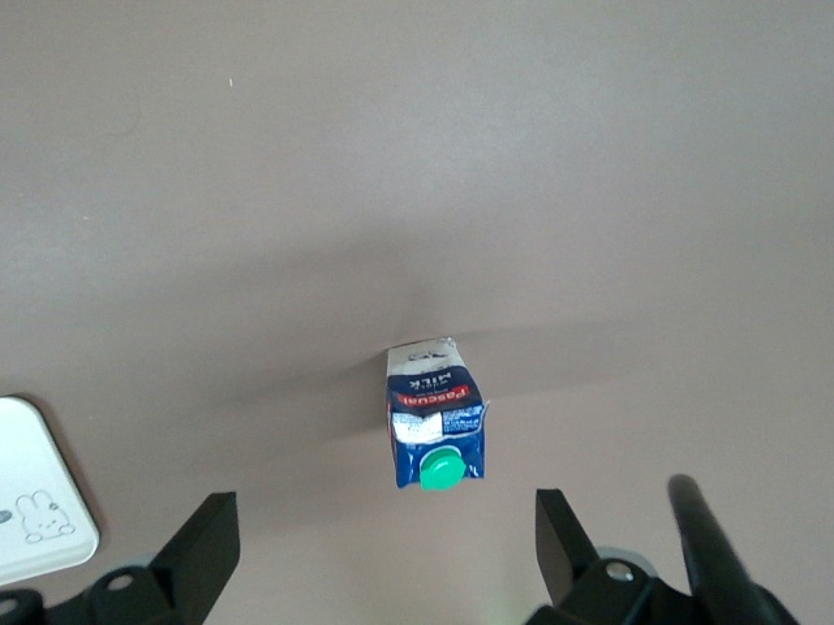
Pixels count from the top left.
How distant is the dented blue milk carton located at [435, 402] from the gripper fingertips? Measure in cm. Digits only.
21.8

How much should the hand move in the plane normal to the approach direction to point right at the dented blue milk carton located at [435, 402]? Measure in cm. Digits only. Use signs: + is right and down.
(2.5, 3.2)

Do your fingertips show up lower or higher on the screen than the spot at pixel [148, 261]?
lower

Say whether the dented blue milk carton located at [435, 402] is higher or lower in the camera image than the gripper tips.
higher

